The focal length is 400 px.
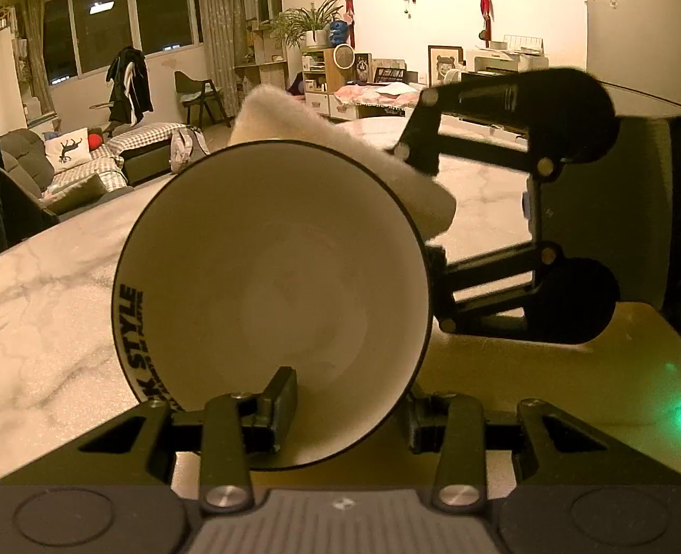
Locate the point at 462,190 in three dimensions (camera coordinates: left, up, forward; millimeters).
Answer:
(-118, 83, 369)

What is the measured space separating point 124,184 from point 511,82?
7.131ft

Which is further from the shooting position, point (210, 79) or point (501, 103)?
point (210, 79)

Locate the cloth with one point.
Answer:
[332,141]

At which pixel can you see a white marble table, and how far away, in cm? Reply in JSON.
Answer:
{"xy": [6, 323], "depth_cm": 24.1}

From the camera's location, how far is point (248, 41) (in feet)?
15.071

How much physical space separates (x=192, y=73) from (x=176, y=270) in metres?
5.389

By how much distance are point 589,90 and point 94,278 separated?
35.0 centimetres

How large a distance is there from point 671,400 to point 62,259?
0.497m

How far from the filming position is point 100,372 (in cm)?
19.8

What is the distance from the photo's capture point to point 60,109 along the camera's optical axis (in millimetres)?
3563

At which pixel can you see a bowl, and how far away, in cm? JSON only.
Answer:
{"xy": [273, 302], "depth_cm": 16.1}

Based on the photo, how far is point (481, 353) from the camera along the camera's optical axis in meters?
0.215

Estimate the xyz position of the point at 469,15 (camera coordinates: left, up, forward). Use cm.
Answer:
(-91.4, 186.3, 230.0)

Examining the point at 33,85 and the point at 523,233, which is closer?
the point at 523,233

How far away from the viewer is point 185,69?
4.374m

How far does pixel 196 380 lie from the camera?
0.475 ft

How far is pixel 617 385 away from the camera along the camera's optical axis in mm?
182

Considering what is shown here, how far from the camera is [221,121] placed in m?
4.770

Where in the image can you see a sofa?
[33, 168]

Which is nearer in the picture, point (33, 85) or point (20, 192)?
point (20, 192)
